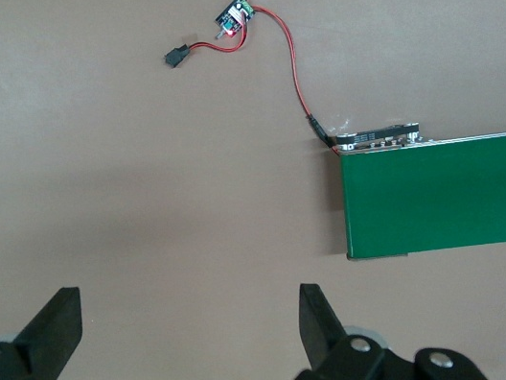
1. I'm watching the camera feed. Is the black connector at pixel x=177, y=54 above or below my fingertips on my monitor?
Above
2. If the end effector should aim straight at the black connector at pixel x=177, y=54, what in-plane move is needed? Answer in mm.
Left 46 millimetres / up 174 millimetres
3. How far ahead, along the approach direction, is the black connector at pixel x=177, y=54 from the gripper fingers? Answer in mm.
Roughly 396 millimetres
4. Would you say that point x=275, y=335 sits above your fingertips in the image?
No
